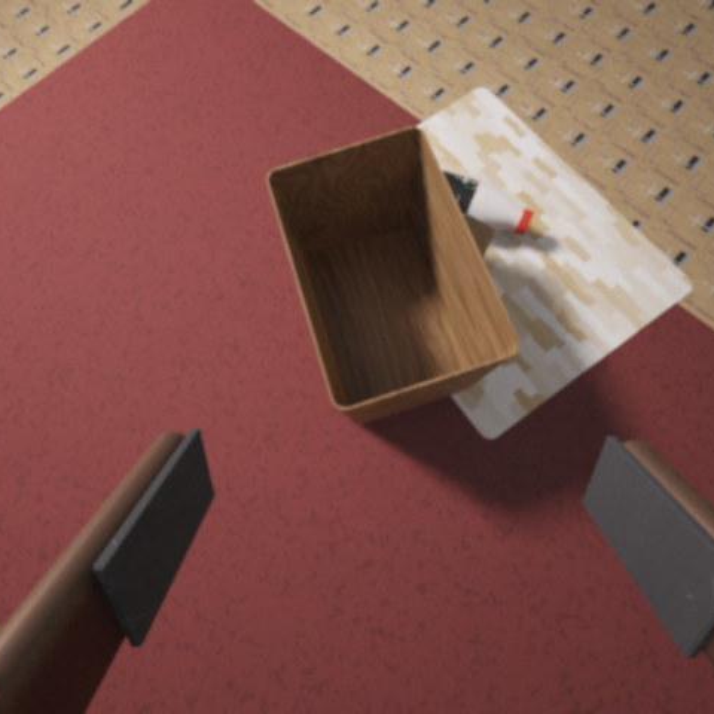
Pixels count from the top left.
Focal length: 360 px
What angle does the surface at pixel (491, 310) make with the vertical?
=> 0 degrees
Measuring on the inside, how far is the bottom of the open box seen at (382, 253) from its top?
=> 0.163 metres
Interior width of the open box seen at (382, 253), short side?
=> 0.153 metres
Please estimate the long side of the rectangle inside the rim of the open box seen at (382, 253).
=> 0.235 metres
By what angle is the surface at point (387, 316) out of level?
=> 0 degrees
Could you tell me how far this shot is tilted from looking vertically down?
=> 15 degrees
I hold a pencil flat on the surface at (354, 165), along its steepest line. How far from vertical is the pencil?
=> 0 degrees
